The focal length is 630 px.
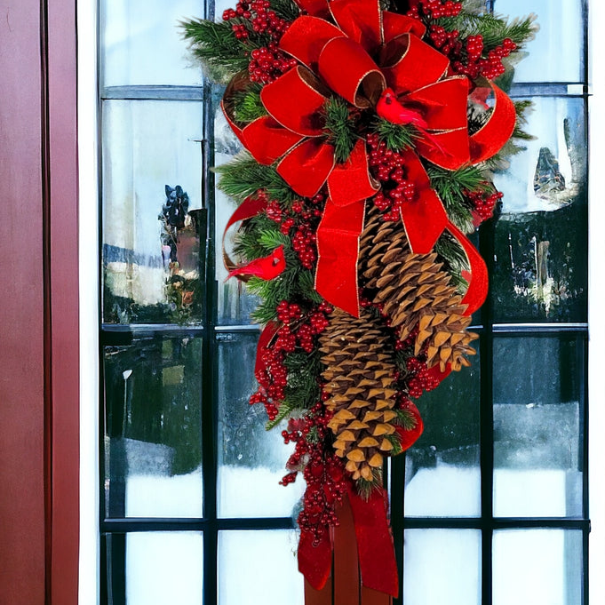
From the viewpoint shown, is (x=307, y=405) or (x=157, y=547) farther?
(x=157, y=547)

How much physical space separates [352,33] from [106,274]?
61 centimetres

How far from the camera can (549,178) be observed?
1057 mm

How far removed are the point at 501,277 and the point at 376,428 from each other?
1.35ft

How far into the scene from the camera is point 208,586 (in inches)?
46.4

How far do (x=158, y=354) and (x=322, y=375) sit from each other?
0.38 metres

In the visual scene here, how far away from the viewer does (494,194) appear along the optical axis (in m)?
0.86

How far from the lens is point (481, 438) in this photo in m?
1.12

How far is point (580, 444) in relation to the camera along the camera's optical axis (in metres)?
1.11

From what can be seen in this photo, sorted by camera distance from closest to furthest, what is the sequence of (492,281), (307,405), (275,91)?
(275,91) < (307,405) < (492,281)

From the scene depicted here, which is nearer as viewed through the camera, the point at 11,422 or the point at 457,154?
the point at 457,154

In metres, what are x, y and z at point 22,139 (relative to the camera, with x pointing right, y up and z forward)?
(-0.46, 0.27, 1.07)

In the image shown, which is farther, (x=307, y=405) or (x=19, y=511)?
(x=19, y=511)

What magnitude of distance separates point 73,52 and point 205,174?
29 cm

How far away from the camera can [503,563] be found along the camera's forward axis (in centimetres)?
114

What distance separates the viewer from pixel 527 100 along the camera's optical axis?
3.31 ft

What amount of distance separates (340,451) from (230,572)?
455 millimetres

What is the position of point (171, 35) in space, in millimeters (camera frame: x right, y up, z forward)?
(-224, 458, 1068)

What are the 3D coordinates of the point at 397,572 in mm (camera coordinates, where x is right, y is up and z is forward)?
(162, -447, 1101)

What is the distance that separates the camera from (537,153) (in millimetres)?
1052

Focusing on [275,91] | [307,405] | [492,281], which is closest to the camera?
[275,91]

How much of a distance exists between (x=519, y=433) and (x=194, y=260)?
645 millimetres

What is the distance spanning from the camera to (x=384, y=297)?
32.9 inches
